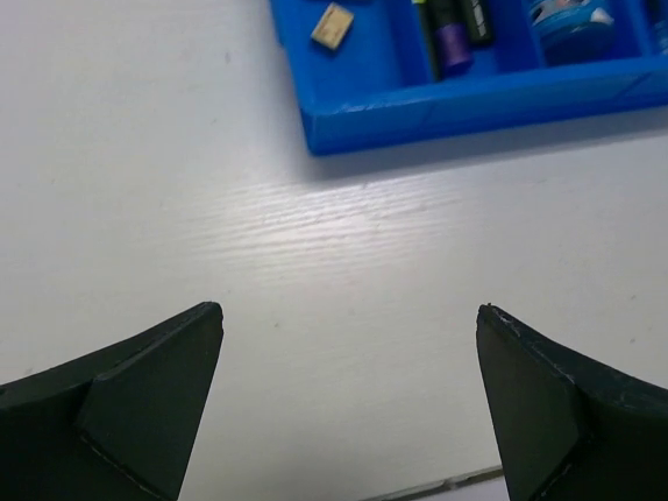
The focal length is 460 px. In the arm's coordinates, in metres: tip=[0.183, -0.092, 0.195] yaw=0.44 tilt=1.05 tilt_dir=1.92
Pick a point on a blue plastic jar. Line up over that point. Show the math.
Blue plastic jar: pixel (570, 7)
Going straight down, the gripper lands at: (318, 324)
Gap right in the image ≈ 0.170 m
Gap up in the image ≈ 0.221 m
Image right, in the arm's axes = (cos(yaw), sin(yaw)) = (cos(0.44), sin(0.44)) = (0.905, 0.426)
Image up, in the arm's axes = (-sin(yaw), cos(yaw)) = (-0.426, 0.905)
Move = gap right × image right + gap up × image up = 0.170 × (0.905, 0.426) + 0.221 × (-0.426, 0.905) = (0.060, 0.272) m
Target = tip + move = (0.183, -0.092) + (0.060, 0.272) = (0.243, 0.180) m
Length of the move = √(0.060² + 0.272²) = 0.279 m
Lined up before the move (within 0.02 m)? 0.279 ≥ 0.02, so no
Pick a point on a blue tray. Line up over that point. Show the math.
Blue tray: pixel (381, 50)
Going straight down, the gripper lands at: (318, 324)
Gap right in the image ≈ 0.046 m
Gap up in the image ≈ 0.218 m
Image right, in the arm's axes = (cos(yaw), sin(yaw)) = (cos(0.44), sin(0.44)) = (0.905, 0.426)
Image up, in the arm's axes = (-sin(yaw), cos(yaw)) = (-0.426, 0.905)
Move = gap right × image right + gap up × image up = 0.046 × (0.905, 0.426) + 0.218 × (-0.426, 0.905) = (-0.051, 0.217) m
Target = tip + move = (0.183, -0.092) + (-0.051, 0.217) = (0.132, 0.125) m
Length of the move = √((-0.051)² + 0.217²) = 0.223 m
Lined up before the move (within 0.02 m)? 0.223 ≥ 0.02, so no
